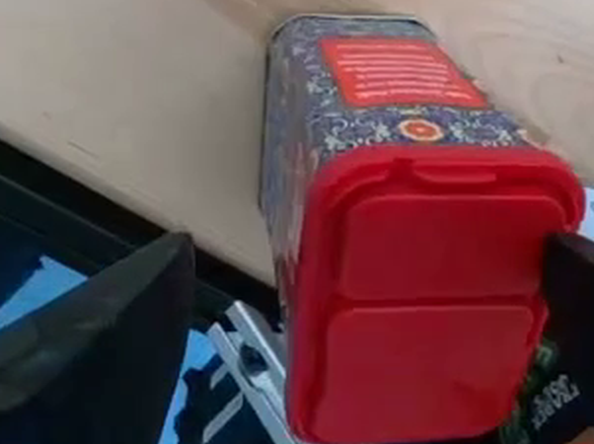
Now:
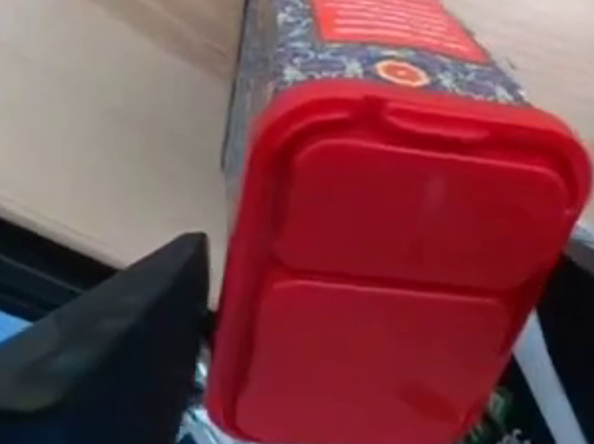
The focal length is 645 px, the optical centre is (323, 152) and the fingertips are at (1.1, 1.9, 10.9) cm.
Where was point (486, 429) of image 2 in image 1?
[535, 377]
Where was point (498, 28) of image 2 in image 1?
[547, 24]
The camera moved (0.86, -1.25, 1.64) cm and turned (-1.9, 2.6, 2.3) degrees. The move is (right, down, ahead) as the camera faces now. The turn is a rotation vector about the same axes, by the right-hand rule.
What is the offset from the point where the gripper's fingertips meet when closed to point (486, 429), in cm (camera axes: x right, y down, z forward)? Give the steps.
In image 1: (535, 377)
Lens distortion: small
Corrected for the turn = (535, 377) rotated by (1.9, -2.6, -2.3) degrees = (509, 342)
Parallax in y = 342 - 429 = -87 px
Pixels from centre = 342 - 152 = 190 px
Depth = (focal length * move down - pixels from centre * move ahead) / parallax = (645 * (-1.25) - 190 * 1.64) / (-87) = (-806.25 - 311.6) / (-87) = -1117.85 / (-87) = 12.8 cm
Right of the camera = (x - centre x) * depth / focal length = (486 - 323) * 12.8 / 645 = 3.2 cm
Down from the camera = (y - centre y) * depth / focal length = (429 - 152) * 12.8 / 645 = 5.5 cm
From the fingertips = (right, down, depth) - fingertips = (3.2, 5.5, 12.8) - (1.1, 1.9, 10.9) = (2.1, 3.6, 1.9) cm
Between the fingers? no
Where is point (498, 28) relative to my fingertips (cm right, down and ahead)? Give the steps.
In image 1: (547, 24)
Lens distortion: small
Corrected for the turn = (547, 24) rotated by (1.9, -2.6, -2.3) degrees = (511, -5)
Parallax in y = -5 - 28 = -33 px
Pixels from centre = -5 - 152 = -157 px
Depth = (focal length * move down - pixels from centre * move ahead) / parallax = (645 * (-1.25) - (-157) * 1.64) / (-33) = (-806.25 - (-257.48)) / (-33) = -548.77 / (-33) = 16.6 cm
Right of the camera = (x - centre x) * depth / focal length = (498 - 323) * 16.6 / 645 = 4.5 cm
Down from the camera = (y - centre y) * depth / focal length = (28 - 152) * 16.6 / 645 = -3.2 cm
From the fingertips = (right, down, depth) - fingertips = (4.5, -3.2, 16.6) - (1.1, 1.9, 10.9) = (3.4, -5.1, 5.7) cm
Between the fingers? no
